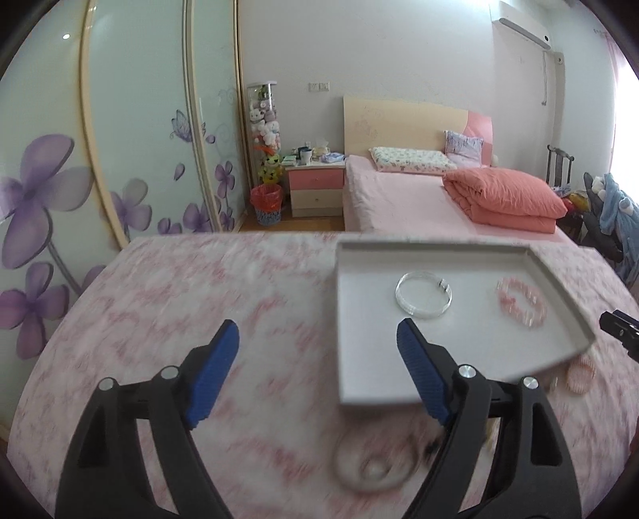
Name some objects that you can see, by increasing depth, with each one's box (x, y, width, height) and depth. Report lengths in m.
white rectangular tray: [337, 241, 258, 164], 0.224 m
clear bangle bracelet: [395, 271, 57, 48], 0.256 m
pink comforter: [443, 168, 123, 66], 0.946 m
bed: [343, 97, 230, 147], 1.251 m
floral pillow: [369, 147, 88, 28], 1.653 m
floral pillow: [445, 131, 39, 37], 1.759 m
red trash bin: [250, 184, 34, 42], 1.880 m
pink white nightstand: [286, 161, 59, 56], 1.929 m

